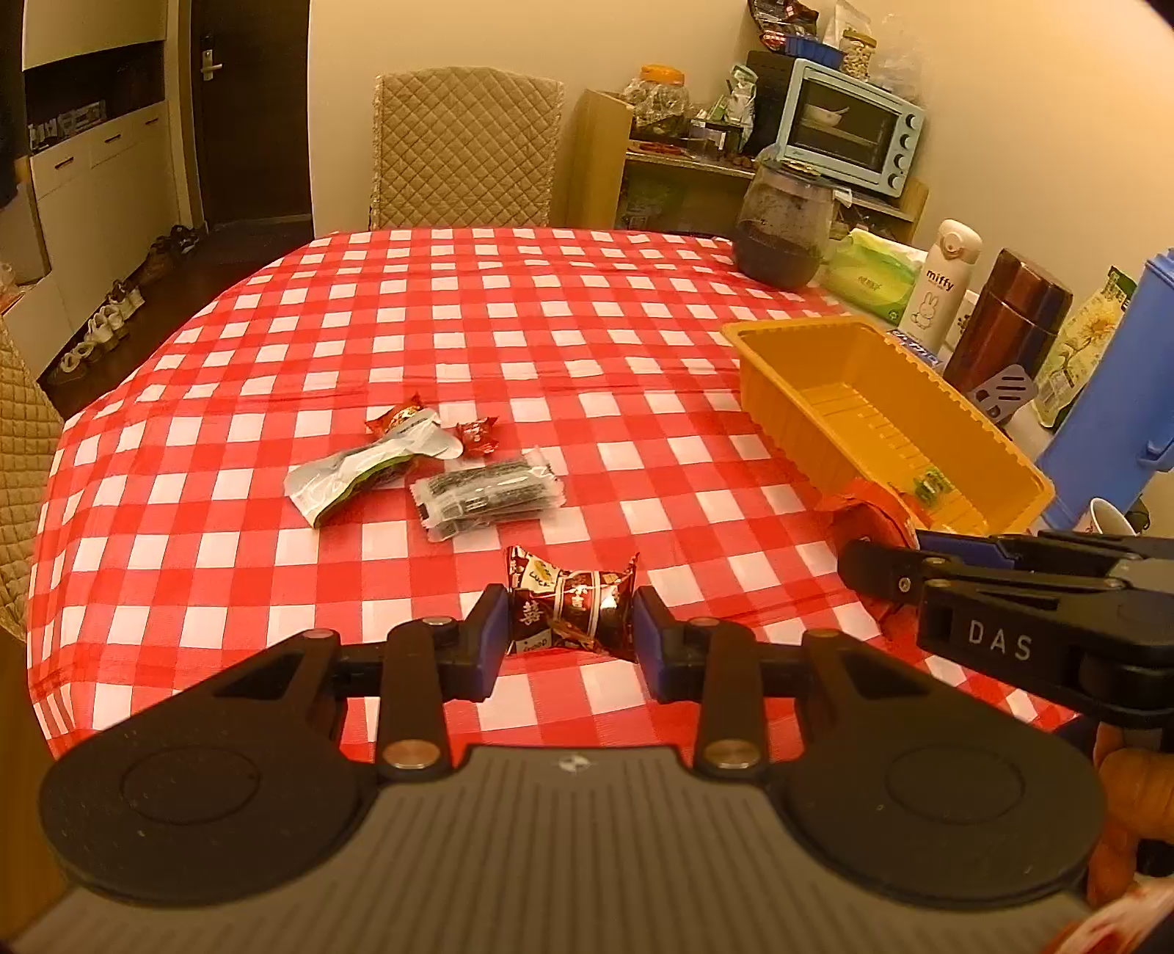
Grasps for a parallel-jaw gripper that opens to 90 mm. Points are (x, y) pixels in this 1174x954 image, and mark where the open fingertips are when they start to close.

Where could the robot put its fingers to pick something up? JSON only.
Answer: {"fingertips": [[913, 473], [944, 509]]}

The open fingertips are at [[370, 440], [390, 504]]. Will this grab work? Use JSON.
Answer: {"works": true}

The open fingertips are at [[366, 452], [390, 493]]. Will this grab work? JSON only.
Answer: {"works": true}

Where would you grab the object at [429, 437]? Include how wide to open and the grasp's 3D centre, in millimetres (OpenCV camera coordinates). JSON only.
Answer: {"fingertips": [[354, 440], [392, 521]], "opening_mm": 80, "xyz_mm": [-128, 9, 333]}

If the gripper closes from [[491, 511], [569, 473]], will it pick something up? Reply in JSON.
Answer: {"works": false, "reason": "finger_hits_object"}

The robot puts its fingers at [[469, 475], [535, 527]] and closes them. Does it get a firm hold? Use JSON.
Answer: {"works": true}

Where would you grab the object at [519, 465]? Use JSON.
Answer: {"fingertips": [[516, 454], [542, 535]]}

